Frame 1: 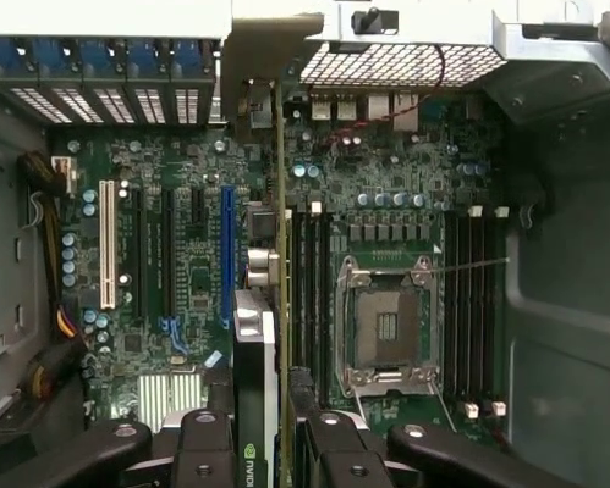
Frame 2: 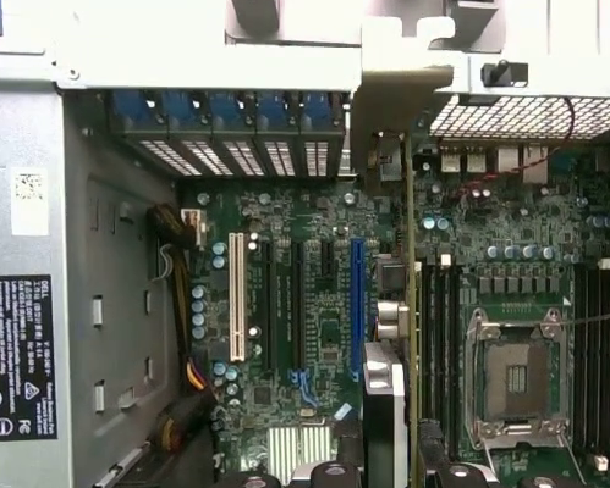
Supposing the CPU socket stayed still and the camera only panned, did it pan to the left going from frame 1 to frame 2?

Yes.

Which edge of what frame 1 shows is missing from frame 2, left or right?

Right.

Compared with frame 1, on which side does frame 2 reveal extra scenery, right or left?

Left.

